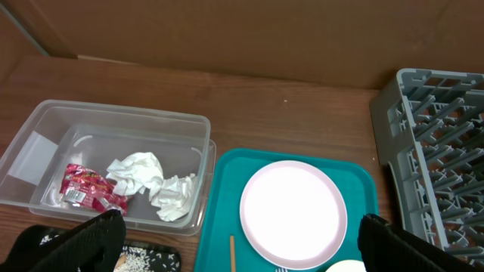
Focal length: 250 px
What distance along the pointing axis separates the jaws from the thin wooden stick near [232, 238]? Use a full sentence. The approach-axis offset between the TCP and the thin wooden stick near [232, 238] is 23.1 centimeters.
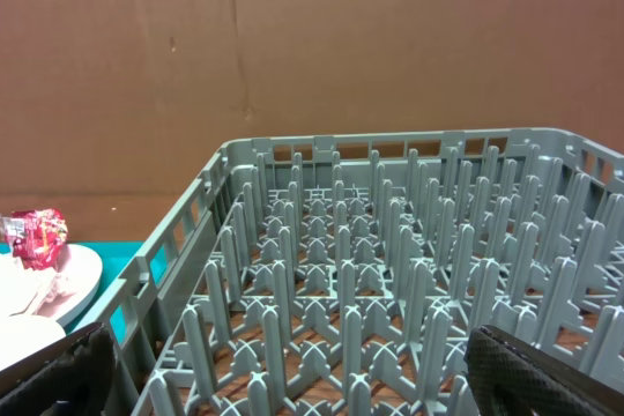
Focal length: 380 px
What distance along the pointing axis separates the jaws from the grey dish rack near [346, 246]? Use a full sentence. The approach-axis offset between the TCP and the grey dish rack near [346, 246] is 29.3 centimeters.
